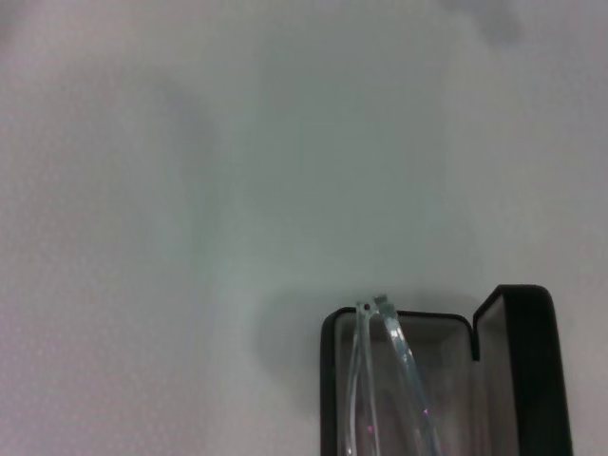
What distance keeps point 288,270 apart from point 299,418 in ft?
0.197

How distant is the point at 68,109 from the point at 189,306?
0.331 feet

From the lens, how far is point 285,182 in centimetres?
25.6

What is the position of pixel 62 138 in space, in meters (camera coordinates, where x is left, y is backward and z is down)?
(0.105, -0.247, -0.039)

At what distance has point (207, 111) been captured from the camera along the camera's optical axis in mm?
261

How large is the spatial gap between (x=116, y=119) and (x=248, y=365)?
0.121 meters

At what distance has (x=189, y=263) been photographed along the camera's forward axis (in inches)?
9.47

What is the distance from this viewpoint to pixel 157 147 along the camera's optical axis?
0.253 meters

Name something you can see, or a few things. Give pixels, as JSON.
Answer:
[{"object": "glasses", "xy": [407, 362]}, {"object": "case", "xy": [518, 371]}]

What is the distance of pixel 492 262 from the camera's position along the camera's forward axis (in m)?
0.260

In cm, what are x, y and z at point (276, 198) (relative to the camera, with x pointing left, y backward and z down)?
(1.5, -25.4, -1.4)

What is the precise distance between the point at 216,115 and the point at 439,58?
0.117m

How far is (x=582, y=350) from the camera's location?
0.253 meters

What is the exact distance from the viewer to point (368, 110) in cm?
27.4

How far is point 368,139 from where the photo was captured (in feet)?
0.883
